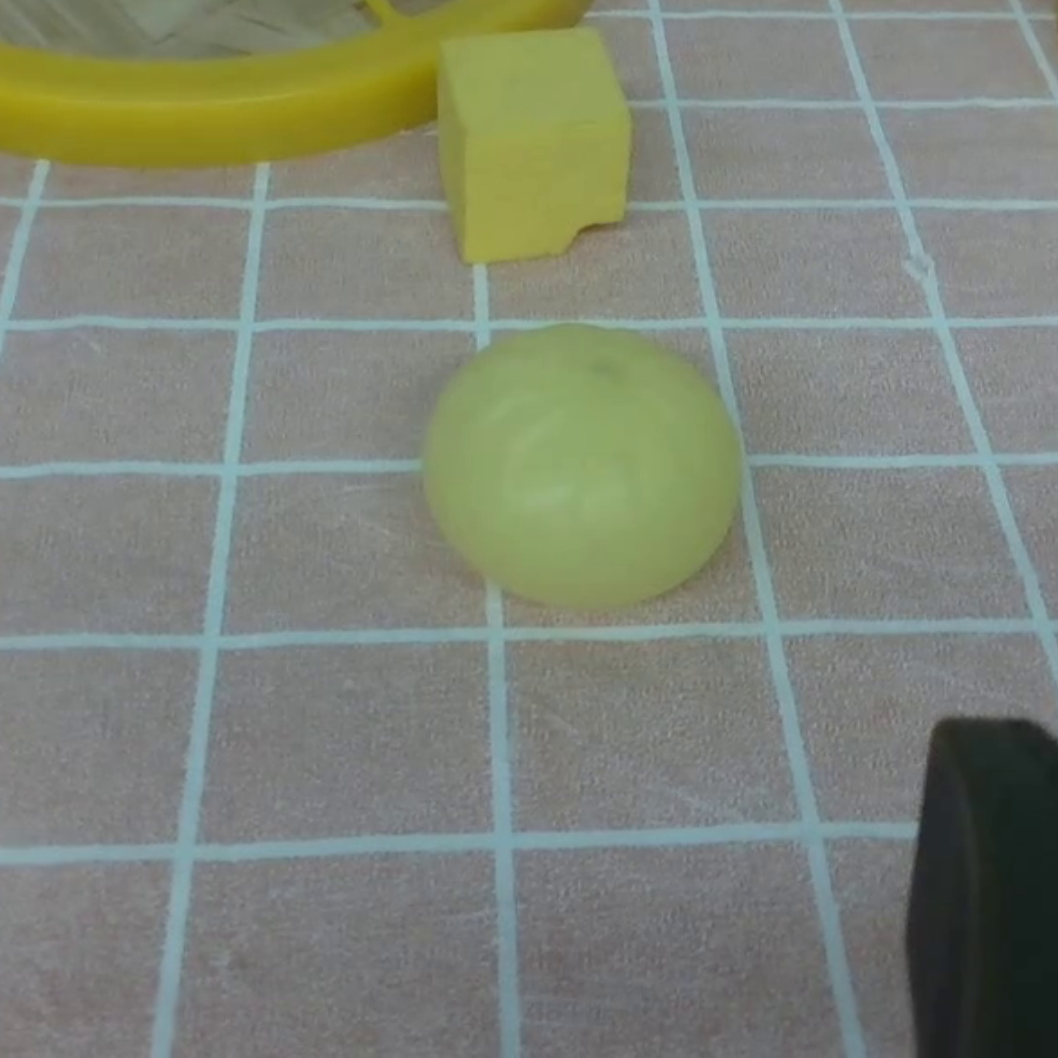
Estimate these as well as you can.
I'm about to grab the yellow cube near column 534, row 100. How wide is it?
It's about 3.9 cm across.
